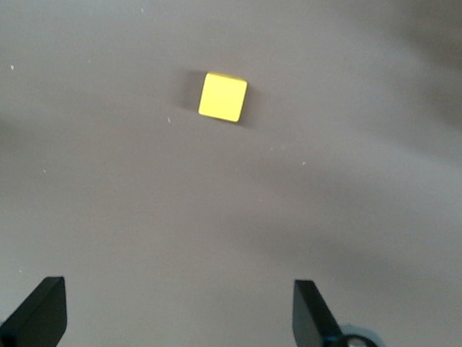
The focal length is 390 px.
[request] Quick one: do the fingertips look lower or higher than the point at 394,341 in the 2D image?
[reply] Higher
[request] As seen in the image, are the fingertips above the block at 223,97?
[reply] No
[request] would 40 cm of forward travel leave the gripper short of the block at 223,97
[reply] No
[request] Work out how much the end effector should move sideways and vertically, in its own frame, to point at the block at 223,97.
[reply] 3.2 cm right and 8.4 cm up
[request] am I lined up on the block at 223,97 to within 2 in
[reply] No
